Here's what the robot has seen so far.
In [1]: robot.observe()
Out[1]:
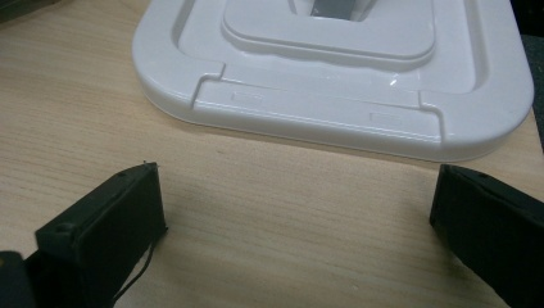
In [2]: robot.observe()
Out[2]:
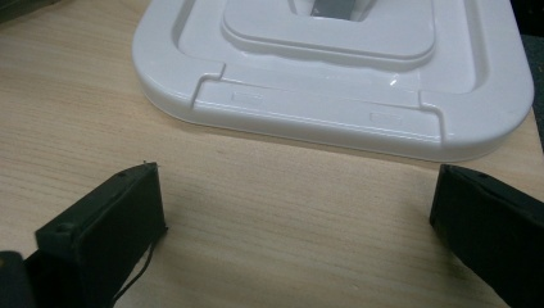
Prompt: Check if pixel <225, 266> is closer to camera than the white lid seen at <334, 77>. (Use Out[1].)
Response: yes

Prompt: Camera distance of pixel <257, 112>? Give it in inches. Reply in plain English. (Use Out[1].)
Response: Around 4.1 inches.

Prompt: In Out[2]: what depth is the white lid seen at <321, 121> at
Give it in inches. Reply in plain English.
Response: The depth is 4.1 inches.

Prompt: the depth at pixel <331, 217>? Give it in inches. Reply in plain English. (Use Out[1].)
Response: 3.8 inches.

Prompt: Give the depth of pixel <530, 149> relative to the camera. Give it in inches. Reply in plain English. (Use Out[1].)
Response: Somewhere near 4.3 inches.

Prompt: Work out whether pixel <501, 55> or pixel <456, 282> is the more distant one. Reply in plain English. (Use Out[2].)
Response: Pixel <501, 55> is further away.

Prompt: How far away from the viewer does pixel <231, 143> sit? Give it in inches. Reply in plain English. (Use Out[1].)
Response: Estimated at 4.3 inches.

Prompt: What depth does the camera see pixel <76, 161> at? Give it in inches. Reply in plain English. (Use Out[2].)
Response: About 4.2 inches.

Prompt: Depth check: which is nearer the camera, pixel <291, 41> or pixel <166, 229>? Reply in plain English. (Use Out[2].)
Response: That's pixel <166, 229>.

